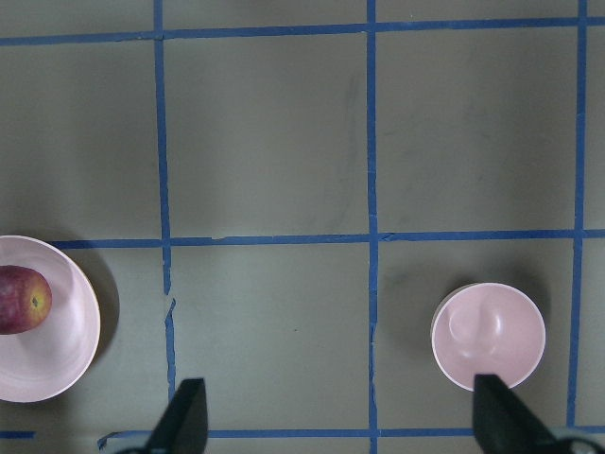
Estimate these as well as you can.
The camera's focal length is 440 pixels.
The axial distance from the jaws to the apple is 292 mm.
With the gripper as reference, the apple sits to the left.
